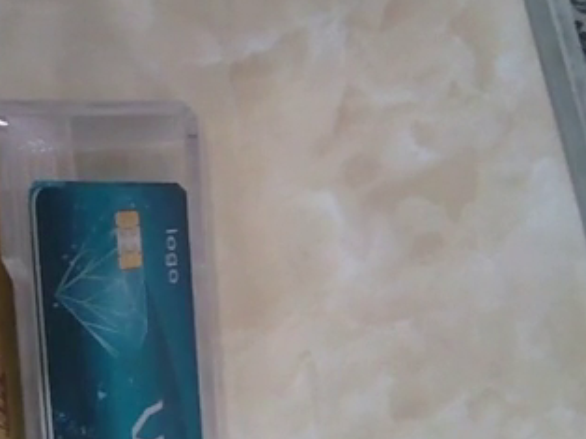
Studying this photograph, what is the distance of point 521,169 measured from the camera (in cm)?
21.6

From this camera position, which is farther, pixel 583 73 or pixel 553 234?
pixel 583 73

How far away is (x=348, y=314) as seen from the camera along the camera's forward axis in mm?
190

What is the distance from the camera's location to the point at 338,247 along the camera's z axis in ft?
0.621

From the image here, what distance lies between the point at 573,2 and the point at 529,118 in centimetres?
9.0

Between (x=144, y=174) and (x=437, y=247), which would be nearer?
(x=144, y=174)

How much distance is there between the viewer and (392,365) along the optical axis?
7.72 inches

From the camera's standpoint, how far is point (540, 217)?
218 millimetres

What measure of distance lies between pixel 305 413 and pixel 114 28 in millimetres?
103

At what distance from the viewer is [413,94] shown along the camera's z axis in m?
0.200

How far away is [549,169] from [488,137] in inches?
0.89

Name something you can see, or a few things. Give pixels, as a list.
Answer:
- clear plastic card holder (202,273)
- teal plastic VIP card (109,331)

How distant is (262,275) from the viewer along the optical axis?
18.0 cm

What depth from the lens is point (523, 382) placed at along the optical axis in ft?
0.706

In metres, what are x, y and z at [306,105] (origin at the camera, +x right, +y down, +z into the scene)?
(0.003, -0.028, 0.186)

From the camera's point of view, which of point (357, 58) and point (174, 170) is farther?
point (357, 58)

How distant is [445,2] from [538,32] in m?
0.032

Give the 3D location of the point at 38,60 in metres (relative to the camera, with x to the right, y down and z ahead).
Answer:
(-0.056, -0.035, 0.156)
